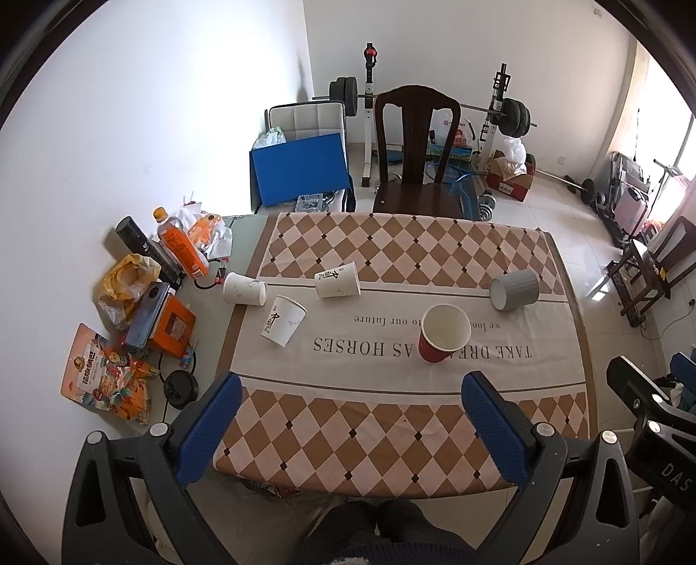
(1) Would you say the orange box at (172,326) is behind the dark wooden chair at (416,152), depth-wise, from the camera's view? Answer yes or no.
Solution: No
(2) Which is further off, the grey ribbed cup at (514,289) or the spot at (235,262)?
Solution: The spot at (235,262)
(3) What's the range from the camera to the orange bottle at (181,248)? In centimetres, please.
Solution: 53.9 cm
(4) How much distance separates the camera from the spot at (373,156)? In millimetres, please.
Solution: 2194 mm
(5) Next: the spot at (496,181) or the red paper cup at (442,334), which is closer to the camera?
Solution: The red paper cup at (442,334)
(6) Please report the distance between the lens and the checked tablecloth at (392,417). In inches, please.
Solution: 17.8 in
